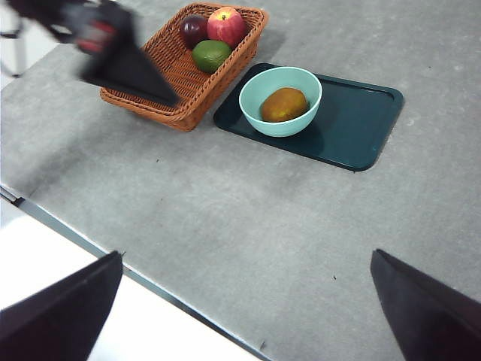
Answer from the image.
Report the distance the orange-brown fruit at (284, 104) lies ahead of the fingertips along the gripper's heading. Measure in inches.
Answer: 15.4
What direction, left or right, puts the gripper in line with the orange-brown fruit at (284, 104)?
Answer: right
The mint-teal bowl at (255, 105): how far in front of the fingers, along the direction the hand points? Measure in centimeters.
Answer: 42.8
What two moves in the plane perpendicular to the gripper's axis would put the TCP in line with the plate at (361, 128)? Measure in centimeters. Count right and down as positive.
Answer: +16.8, +3.8
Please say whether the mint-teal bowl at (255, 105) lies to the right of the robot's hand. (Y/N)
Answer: Y
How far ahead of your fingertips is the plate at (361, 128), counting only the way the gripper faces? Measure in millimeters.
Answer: 383
